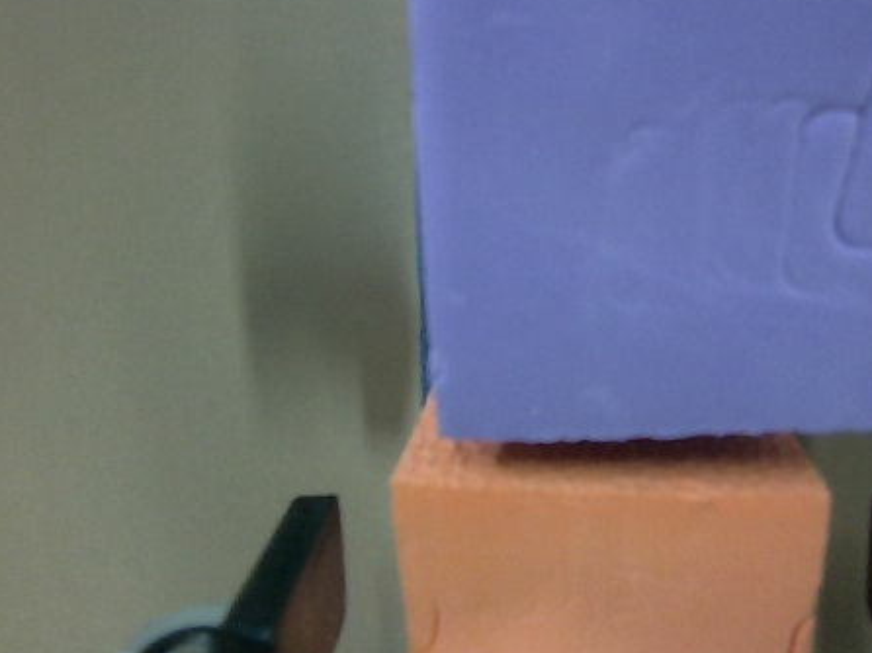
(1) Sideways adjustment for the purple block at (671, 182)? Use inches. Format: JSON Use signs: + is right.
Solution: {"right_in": 0.2}
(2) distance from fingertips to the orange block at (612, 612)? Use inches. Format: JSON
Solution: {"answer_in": 1.3}
